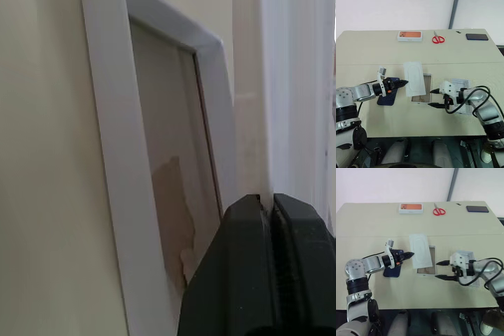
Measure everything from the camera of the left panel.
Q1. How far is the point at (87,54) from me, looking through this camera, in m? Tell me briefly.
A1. I'd estimate 0.181 meters.

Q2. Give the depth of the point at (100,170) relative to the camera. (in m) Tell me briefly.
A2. That's 0.172 meters.

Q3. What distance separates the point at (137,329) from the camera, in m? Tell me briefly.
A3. The point at (137,329) sits about 0.166 meters away.

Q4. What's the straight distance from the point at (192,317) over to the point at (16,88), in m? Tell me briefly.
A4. Just about 0.113 meters.

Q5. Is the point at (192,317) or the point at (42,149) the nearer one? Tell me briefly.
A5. That would be the point at (192,317).

